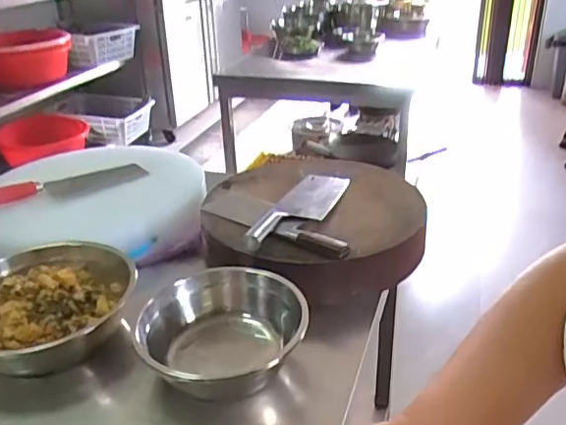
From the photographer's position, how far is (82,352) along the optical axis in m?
0.81

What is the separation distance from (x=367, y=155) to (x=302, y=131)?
0.69m

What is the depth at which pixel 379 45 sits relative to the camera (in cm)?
242.1

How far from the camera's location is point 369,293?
900mm

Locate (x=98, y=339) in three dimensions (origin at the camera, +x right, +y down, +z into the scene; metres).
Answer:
(-0.260, 0.180, 0.801)

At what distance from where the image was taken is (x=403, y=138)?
103.46 inches

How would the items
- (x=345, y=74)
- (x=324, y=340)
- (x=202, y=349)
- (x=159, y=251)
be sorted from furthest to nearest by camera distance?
(x=345, y=74), (x=159, y=251), (x=324, y=340), (x=202, y=349)

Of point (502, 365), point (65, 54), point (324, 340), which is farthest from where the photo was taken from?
point (65, 54)

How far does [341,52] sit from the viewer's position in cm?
232.9

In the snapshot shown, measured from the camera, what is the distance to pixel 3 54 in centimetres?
250.4

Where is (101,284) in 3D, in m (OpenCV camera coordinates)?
(-0.283, 0.113, 0.886)

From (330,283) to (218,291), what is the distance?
0.575 ft

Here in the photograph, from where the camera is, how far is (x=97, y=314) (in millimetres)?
837

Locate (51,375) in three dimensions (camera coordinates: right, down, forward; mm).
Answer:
(-328, 231, 806)

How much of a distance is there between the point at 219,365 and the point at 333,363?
0.18m

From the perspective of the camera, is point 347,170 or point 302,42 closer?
point 347,170

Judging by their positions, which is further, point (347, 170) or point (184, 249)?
point (347, 170)

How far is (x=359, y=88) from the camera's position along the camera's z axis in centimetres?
206.8

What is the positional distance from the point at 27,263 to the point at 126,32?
199.8 cm

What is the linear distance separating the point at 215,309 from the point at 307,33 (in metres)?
1.65

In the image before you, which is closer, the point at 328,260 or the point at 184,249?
the point at 328,260

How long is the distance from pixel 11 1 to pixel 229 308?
200.9 centimetres

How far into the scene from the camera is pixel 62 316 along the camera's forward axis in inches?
31.56
